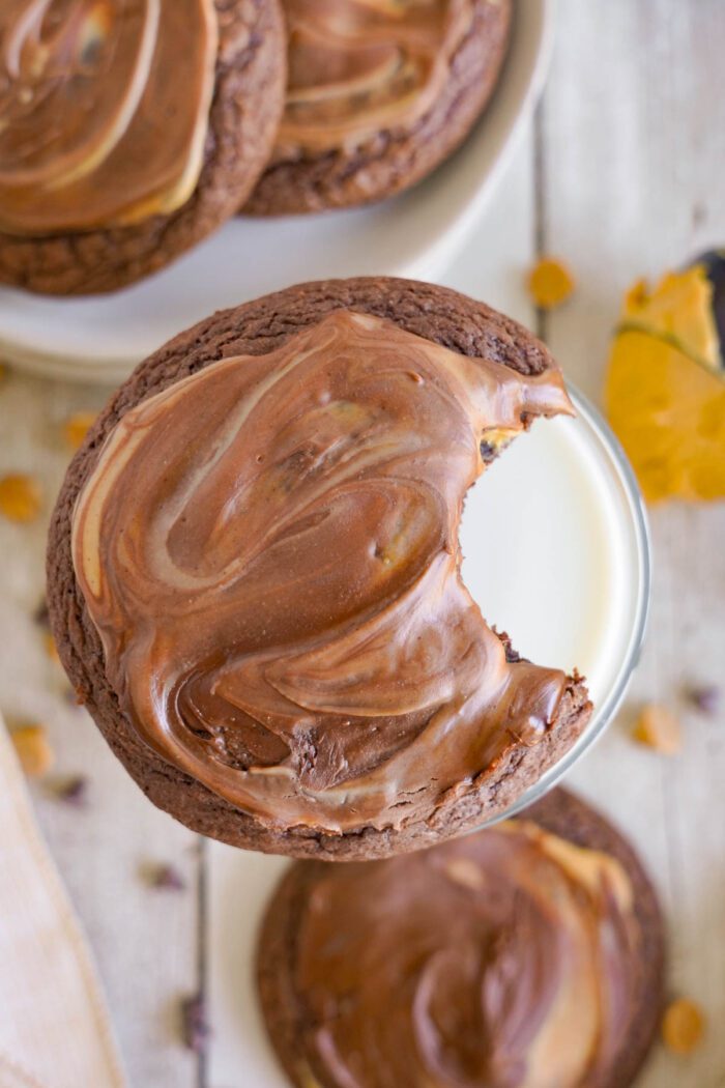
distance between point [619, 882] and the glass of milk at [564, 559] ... 3.6 inches
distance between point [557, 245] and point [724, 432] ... 2.0 inches
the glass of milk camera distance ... 10.8 inches
